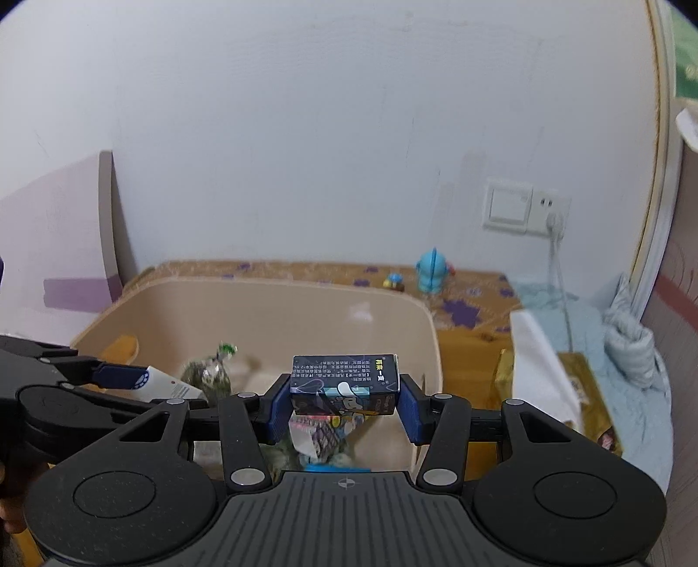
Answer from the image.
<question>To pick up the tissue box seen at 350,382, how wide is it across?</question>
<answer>It's about 2.5 cm across.</answer>
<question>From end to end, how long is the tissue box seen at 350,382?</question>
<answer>close to 4.5 cm</answer>
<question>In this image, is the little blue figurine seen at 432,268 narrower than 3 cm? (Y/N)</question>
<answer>N</answer>
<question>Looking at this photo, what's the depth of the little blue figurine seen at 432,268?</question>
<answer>It's 48.8 cm away.</answer>
